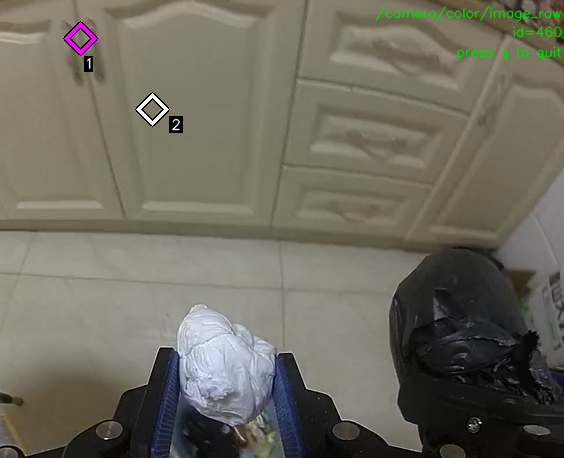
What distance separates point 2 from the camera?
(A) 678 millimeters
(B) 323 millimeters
(A) 678 millimeters
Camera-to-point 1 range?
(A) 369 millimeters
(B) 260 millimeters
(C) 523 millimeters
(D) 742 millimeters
(C) 523 millimeters
